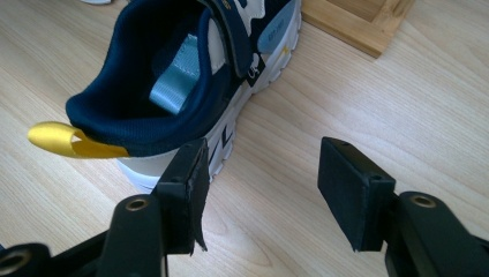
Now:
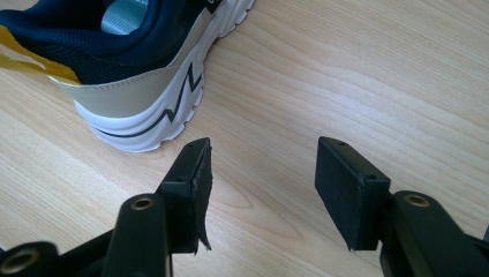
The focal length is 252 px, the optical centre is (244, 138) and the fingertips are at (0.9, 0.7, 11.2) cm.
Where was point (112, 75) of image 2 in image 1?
[158, 150]
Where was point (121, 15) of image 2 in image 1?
[171, 86]
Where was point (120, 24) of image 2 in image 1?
[170, 95]
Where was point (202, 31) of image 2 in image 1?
[239, 96]
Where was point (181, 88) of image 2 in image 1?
[215, 147]
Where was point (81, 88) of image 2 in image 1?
[128, 159]
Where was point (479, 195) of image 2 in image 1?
out of view
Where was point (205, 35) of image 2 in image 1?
[242, 98]
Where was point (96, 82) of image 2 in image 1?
[142, 155]
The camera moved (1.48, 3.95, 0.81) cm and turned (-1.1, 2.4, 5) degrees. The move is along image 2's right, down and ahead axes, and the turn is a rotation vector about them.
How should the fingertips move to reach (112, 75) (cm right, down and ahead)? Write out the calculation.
Same point in image 1: (158, 150)
Lens distortion: small
Without the rotation = (158, 150) rotated by (1.1, -2.4, -5) degrees = (147, 153)
Shift in y = 153 − 75 = 78 px
Pixels from centre = 153 − 138 = 15 px
Depth = (focal length × move down − pixels from centre × move ahead) ÷ shift = (252 × 3.95 − 15 × 0.81) ÷ 78 = (995.4 − 12.15) ÷ 78 = 983.25 ÷ 78 = 12.6 cm
Right of the camera = (x − centre x) × depth ÷ focal length = (112 − 244) × 12.6 ÷ 252 = -6.6 cm
Down from the camera = (y − centre y) × depth ÷ focal length = (75 − 138) × 12.6 ÷ 252 = -3.1 cm
From the fingertips = (right, down, depth) − fingertips = (-6.6, -3.1, 12.6) − (0.9, 0.7, 11.2) = (-7.5, -3.8, 1.4) cm
Would closing now pinch that exact spot? no
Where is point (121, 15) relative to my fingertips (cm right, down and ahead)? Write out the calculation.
Same point in image 1: (171, 86)
Lens distortion: small
Without the rotation = (171, 86) rotated by (1.1, -2.4, -5) degrees = (155, 87)
Shift in y = 87 − 15 = 72 px
Pixels from centre = 87 − 138 = -51 px
Depth = (focal length × move down − pixels from centre × move ahead) ÷ shift = (252 × 3.95 − (-51) × 0.81) ÷ 72 = (995.4 − (-41.31)) ÷ 72 = 1036.71 ÷ 72 = 14.4 cm
Right of the camera = (x − centre x) × depth ÷ focal length = (121 − 244) × 14.4 ÷ 252 = -7.0 cm
Down from the camera = (y − centre y) × depth ÷ focal length = (15 − 138) × 14.4 ÷ 252 = -7.0 cm
From the fingertips = (right, down, depth) − fingertips = (-7.0, -7.0, 14.4) − (0.9, 0.7, 11.2) = (-7.9, -7.7, 3.2) cm
Would closing now pinch that exact spot? no
